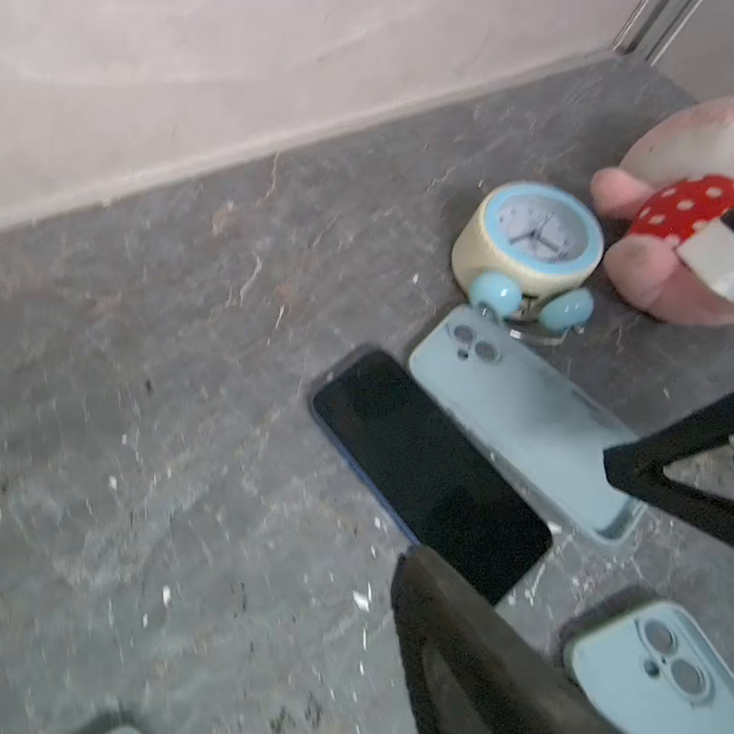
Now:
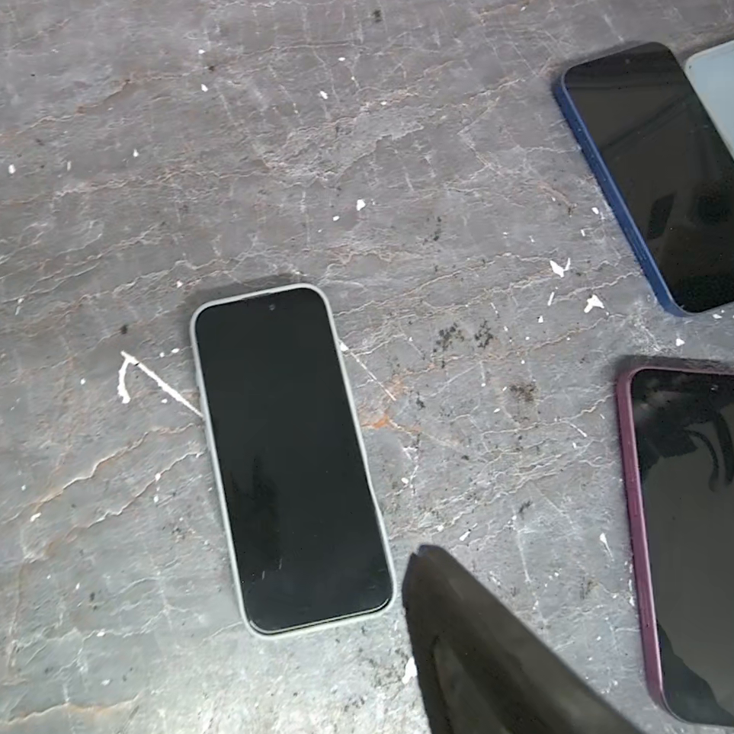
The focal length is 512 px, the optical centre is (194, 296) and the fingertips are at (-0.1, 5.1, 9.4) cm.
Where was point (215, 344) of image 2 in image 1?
out of view
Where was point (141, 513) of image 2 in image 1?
out of view
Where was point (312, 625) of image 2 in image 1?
out of view
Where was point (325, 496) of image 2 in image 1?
out of view
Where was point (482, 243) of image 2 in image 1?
[288, 598]
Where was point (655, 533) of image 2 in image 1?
out of view
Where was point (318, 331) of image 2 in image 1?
out of view
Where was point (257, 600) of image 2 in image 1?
out of view
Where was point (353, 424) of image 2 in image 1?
out of view
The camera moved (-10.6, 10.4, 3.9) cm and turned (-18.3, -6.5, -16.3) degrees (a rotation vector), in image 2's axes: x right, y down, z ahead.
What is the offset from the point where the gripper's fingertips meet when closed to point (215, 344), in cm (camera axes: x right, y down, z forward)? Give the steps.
Same point in image 1: out of view, so can't triangulate
Depth by eye ≈ 26.2 cm
Right of the camera ≈ 1.1 cm
Down from the camera ≈ 2.3 cm
From the fingertips = (right, down, depth) - fingertips = (1.1, 2.3, 26.2) - (-0.1, 5.1, 9.4) = (1.2, -2.8, 16.8) cm
Would closing now pinch that exact spot? no
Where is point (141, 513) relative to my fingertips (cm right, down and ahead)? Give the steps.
Same point in image 1: out of view, so can't triangulate
Depth by eye ≈ 25.3 cm
Right of the camera ≈ -2.6 cm
Down from the camera ≈ 10.0 cm
From the fingertips = (right, down, depth) - fingertips = (-2.6, 10.0, 25.3) - (-0.1, 5.1, 9.4) = (-2.5, 4.9, 15.9) cm
Would closing now pinch that exact spot? no
